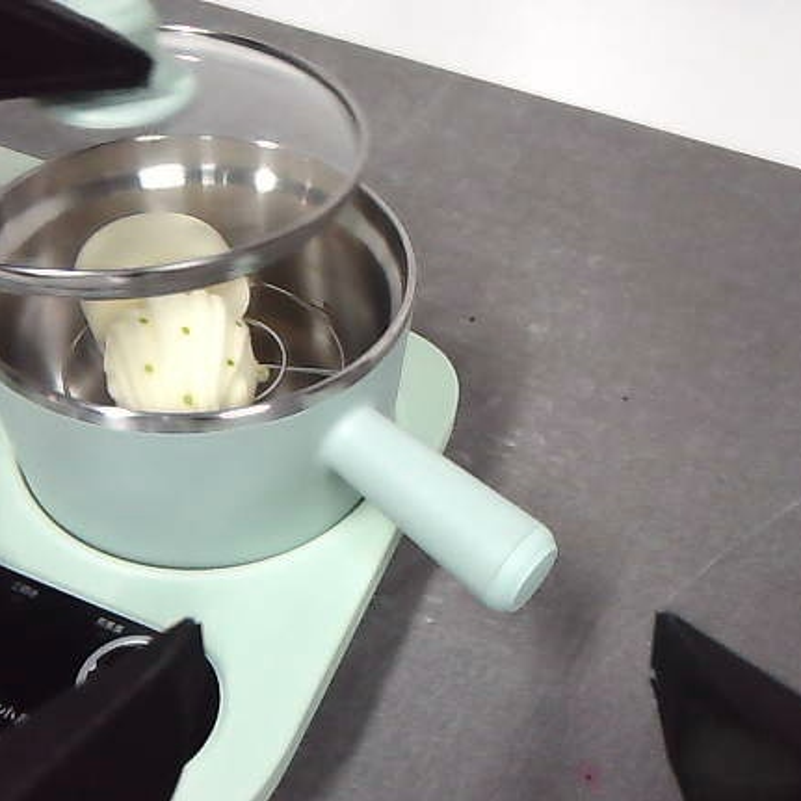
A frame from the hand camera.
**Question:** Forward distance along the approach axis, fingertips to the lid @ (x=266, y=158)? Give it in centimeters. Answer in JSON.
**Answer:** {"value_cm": 25.1}

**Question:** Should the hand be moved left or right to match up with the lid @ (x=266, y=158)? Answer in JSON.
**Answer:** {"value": "left"}

